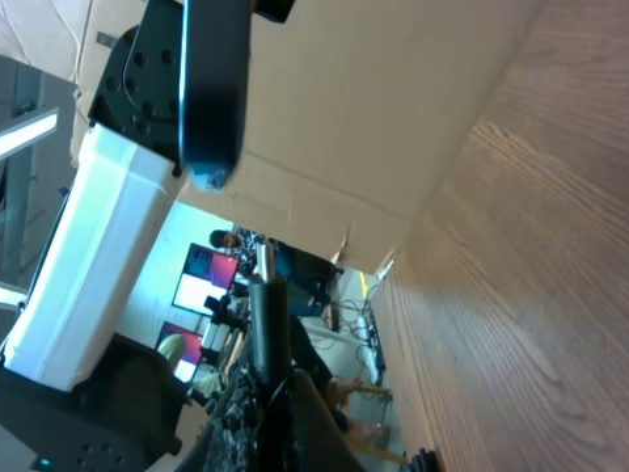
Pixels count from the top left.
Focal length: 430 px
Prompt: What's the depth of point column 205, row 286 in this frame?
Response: Somewhere near 157.6 inches.

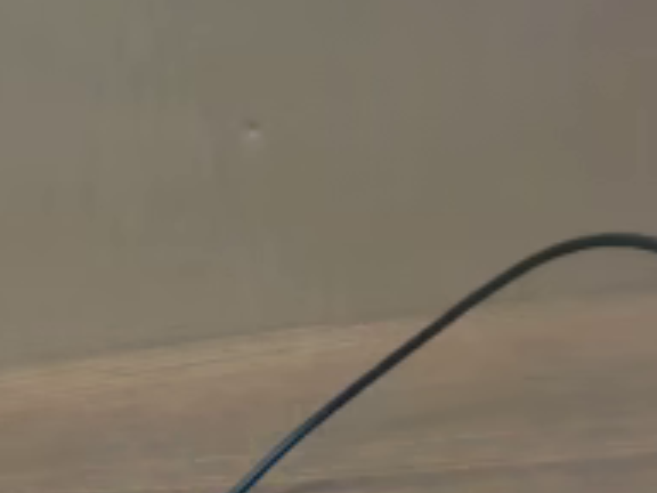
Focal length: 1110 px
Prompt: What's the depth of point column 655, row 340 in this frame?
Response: Somewhere near 23.3 inches.

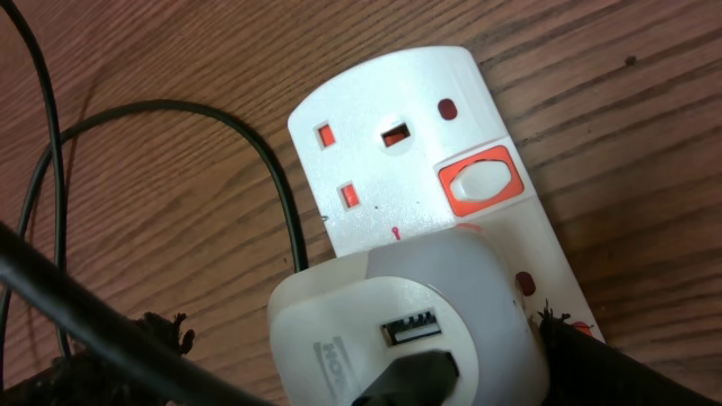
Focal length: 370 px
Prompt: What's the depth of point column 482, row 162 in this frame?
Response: Somewhere near 4.3 inches.

